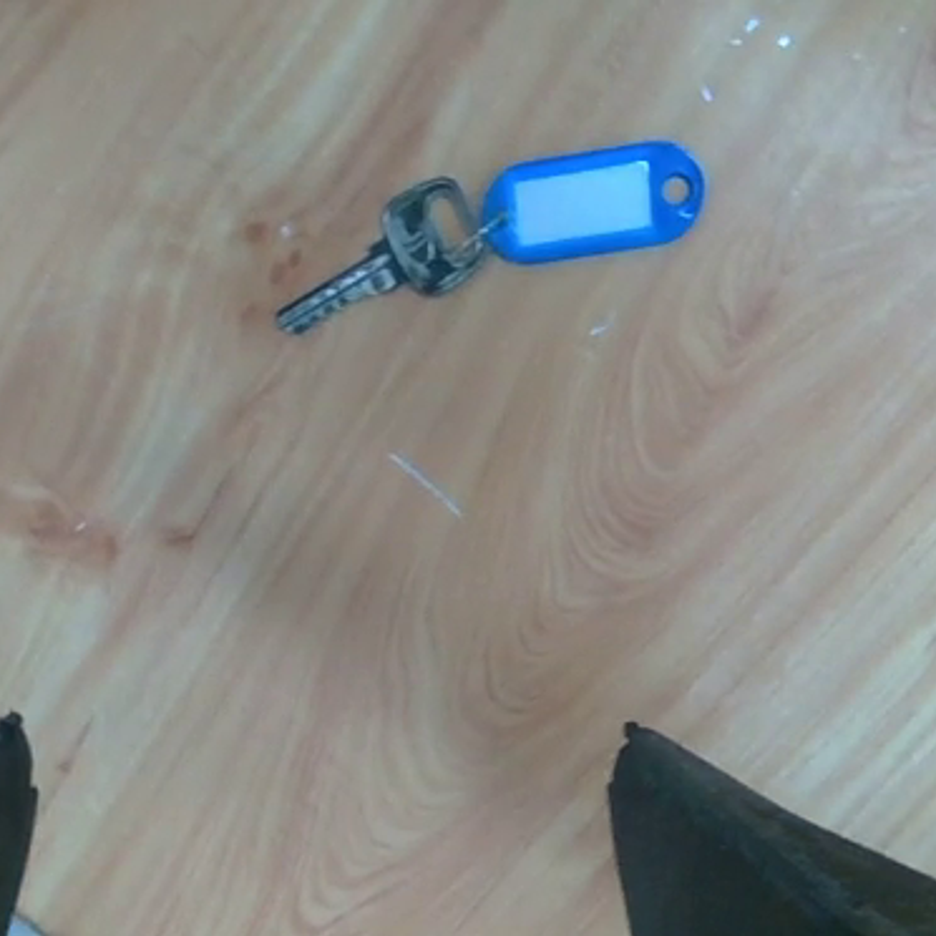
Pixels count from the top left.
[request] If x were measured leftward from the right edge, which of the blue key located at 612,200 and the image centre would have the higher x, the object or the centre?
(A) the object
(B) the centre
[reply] (B) the centre
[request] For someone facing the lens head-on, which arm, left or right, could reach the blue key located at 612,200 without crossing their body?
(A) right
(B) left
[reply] (B) left
